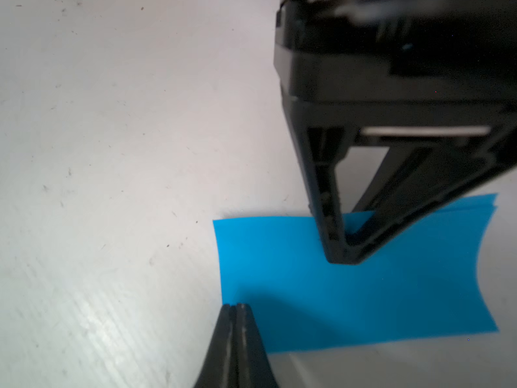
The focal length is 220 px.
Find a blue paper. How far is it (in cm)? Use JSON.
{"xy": [409, 294], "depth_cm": 10.5}
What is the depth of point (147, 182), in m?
0.134
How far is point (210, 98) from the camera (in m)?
0.154
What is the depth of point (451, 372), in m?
0.094
